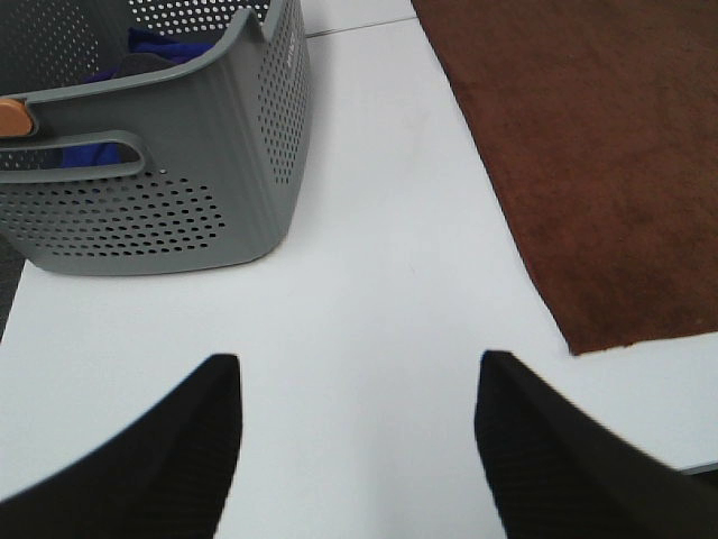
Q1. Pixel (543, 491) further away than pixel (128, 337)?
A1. nope

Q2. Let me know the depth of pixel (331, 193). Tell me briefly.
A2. I'd estimate 51.8 cm.

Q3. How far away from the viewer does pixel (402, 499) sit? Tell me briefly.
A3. 34.0 cm from the camera.

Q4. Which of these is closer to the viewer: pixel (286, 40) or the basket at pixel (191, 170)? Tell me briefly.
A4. That would be the basket at pixel (191, 170).

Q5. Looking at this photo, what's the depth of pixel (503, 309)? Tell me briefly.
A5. Looks like 41.6 cm.

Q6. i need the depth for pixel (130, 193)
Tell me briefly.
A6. I'd estimate 39.5 cm.

